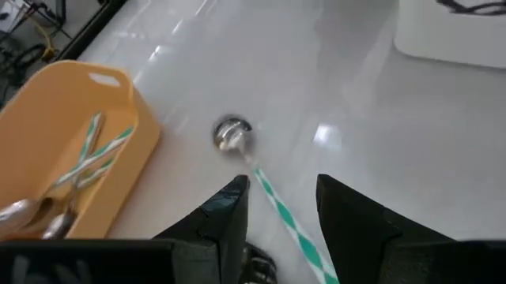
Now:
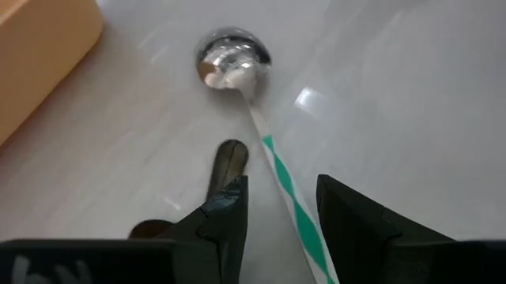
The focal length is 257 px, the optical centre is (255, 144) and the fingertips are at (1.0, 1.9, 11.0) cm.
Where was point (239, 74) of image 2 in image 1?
[236, 139]
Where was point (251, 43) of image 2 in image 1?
[241, 121]
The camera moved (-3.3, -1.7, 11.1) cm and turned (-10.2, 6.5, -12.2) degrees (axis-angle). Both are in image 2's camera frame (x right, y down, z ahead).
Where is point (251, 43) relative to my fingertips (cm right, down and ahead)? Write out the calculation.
Same point in image 1: (241, 121)
Lens distortion: small
Corrected for the turn = (241, 121) rotated by (10.2, -6.5, 12.2) degrees = (221, 68)
Shift in x = 221 − 251 = -30 px
Pixels from centre = 221 − 255 = -34 px
Depth = (focal length × move right − pixels from centre × move ahead) / shift = (257 × (-3.3) − (-34) × 11.1) / (-30) = (-848.1 − (-377.4)) / (-30) = -470.7 / (-30) = 15.7 cm
Right of the camera = (x − centre x) × depth / focal length = (251 − 255) × 15.7 / 257 = -0.2 cm
Down from the camera = (y − centre y) × depth / focal length = (43 − 144) × 15.7 / 257 = -6.2 cm
From the fingertips = (right, down, depth) − fingertips = (-0.2, -6.2, 15.7) − (1.0, 1.9, 11.0) = (-1.2, -8.1, 4.7) cm
Between the fingers? no
